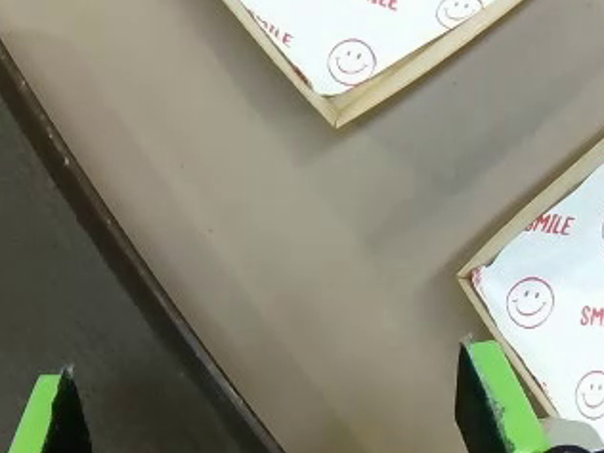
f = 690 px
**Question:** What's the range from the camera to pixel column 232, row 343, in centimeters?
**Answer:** 25.1

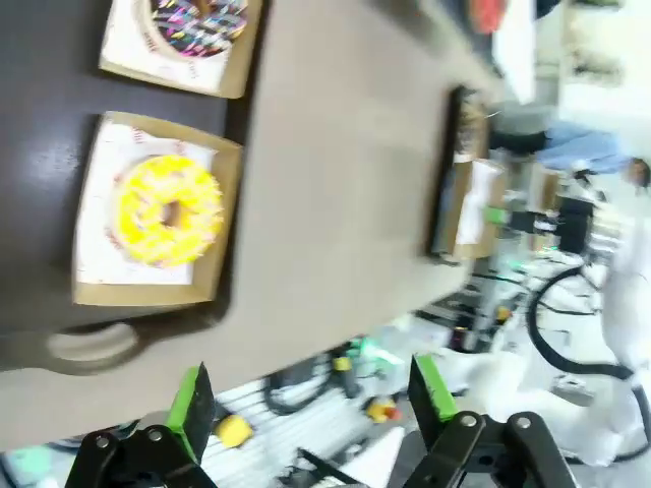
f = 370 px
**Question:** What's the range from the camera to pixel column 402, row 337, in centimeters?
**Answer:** 101.4

